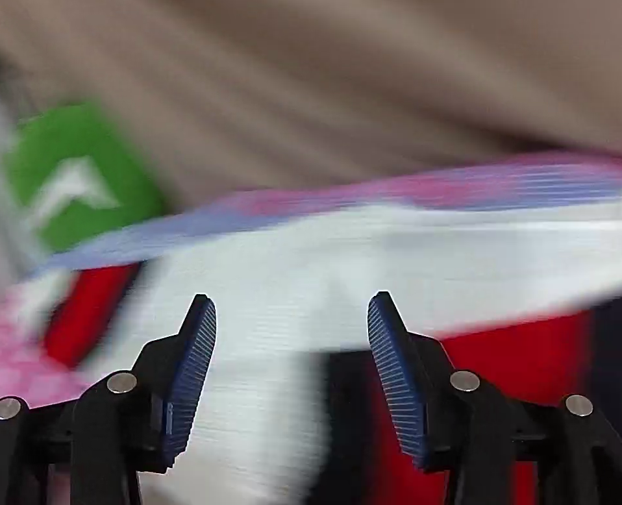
is the sweater at (419, 263) closer than 7 inches to the camera
1. No 2. Yes
=> 1
depth check: the folded sleeve at (535, 354) vs pixel (76, 319), which is farther
1. pixel (76, 319) 2. the folded sleeve at (535, 354)
=> 1
Estimate the distance between the camera and pixel (229, 227).
1. 23.4 inches 2. 15.9 inches
=> 2
What distance is pixel (468, 326) from the camera at?
1. 14.1 inches 2. 23.7 inches 3. 5.0 inches 4. 8.4 inches
=> 4
Quick check: how far is the sweater at (419, 263) from pixel (84, 369)?
1. 21.7 inches 2. 13.1 inches
=> 2
